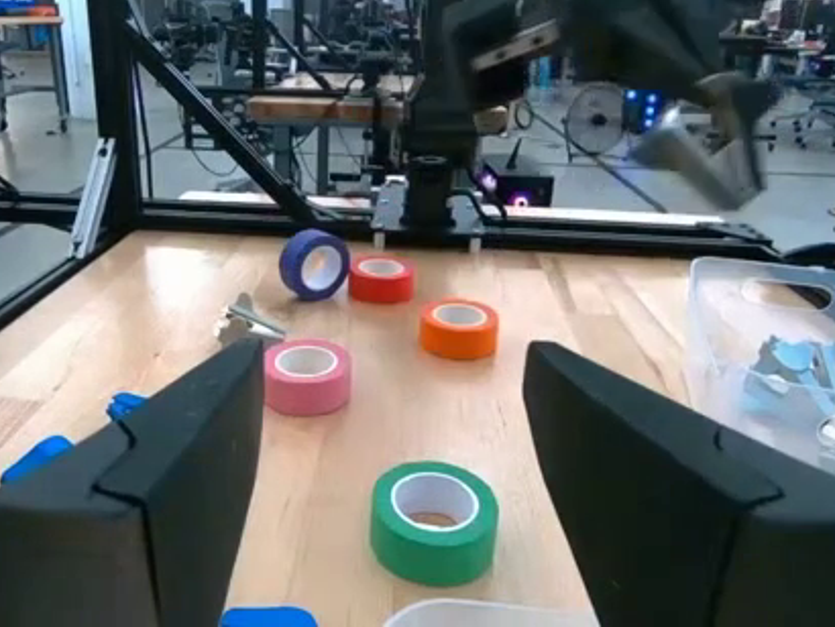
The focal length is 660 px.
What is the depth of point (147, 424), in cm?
7.5
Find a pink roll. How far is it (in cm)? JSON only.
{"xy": [306, 363], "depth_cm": 45.9}
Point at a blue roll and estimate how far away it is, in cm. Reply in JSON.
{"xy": [314, 257], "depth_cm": 63.6}
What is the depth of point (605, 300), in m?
0.620
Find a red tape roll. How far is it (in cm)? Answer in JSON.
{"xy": [381, 279], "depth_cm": 59.5}
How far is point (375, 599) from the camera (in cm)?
29.5
